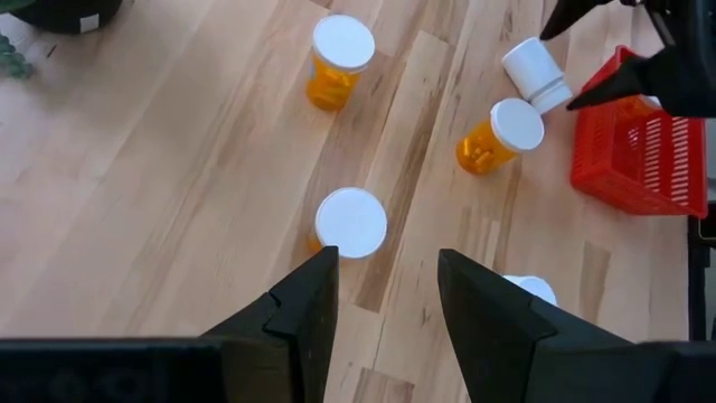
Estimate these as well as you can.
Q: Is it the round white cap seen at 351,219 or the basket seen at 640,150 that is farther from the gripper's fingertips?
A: basket
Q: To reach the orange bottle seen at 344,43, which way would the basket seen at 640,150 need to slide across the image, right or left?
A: left
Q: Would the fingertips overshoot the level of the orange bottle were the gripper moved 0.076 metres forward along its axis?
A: No.
